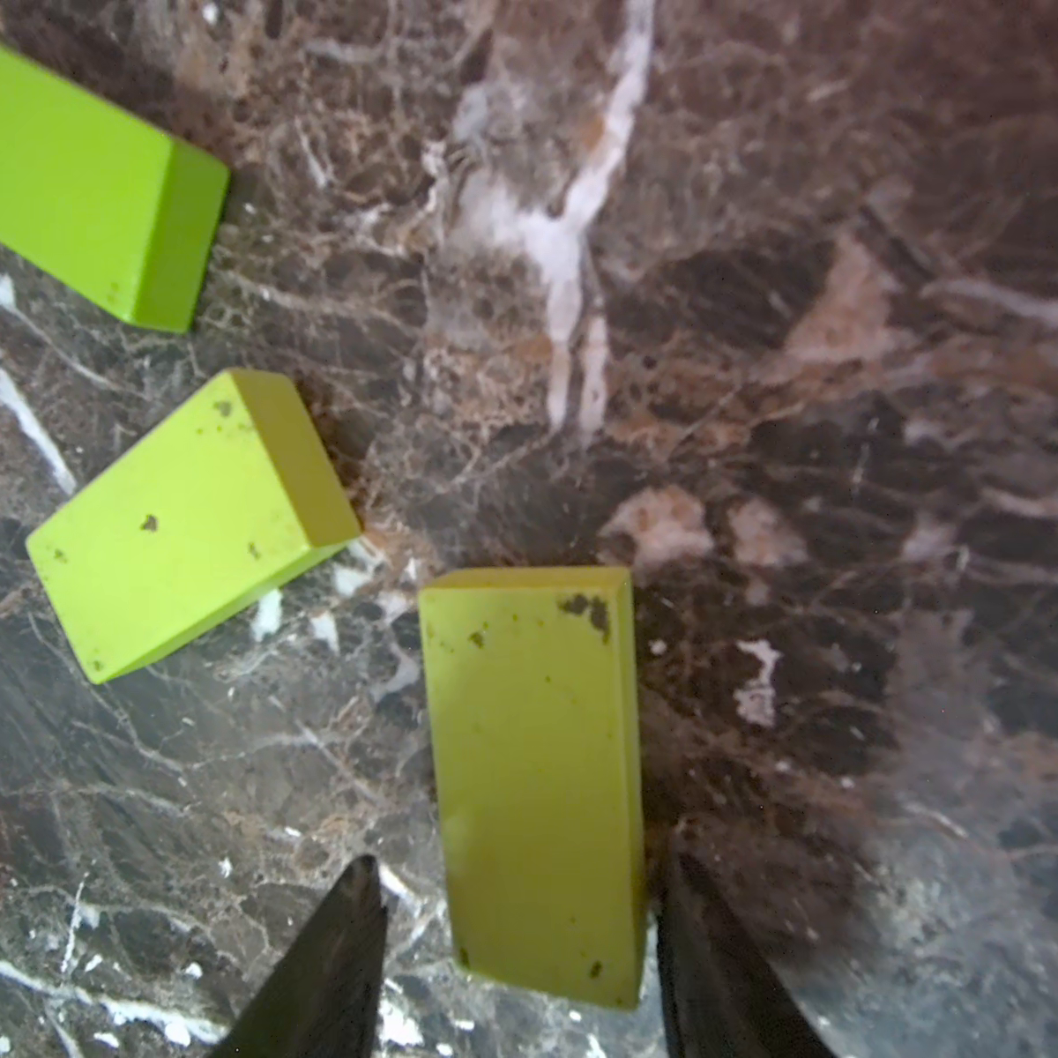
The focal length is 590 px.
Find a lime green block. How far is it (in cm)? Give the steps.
Position in the image: (62, 174)
Endpoints: (15, 251), (97, 97)
Apparent span = √((97 − 15)² + (251 − 97)²) = 174 px
Physical span ≈ 3.0 cm
Distance from the camera = focal length × physical span ÷ apparent span = 590 × 3.0 ÷ 174 = 10.2 cm
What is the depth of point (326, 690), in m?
0.12
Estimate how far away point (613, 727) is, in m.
0.08
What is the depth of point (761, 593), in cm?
8.6
